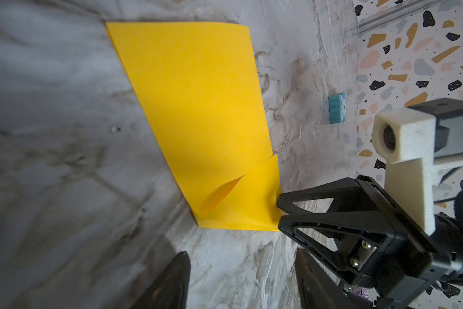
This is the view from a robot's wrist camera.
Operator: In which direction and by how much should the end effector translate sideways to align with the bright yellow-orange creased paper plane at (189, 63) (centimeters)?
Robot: left by 3.1
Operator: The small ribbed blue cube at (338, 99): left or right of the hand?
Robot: right
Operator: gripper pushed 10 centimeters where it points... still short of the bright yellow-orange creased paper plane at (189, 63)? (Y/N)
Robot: N.
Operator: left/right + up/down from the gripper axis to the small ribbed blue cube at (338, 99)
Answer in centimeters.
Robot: right by 18.0, then up by 4.2
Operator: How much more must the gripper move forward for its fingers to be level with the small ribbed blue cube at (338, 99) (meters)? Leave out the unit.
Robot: 0.272
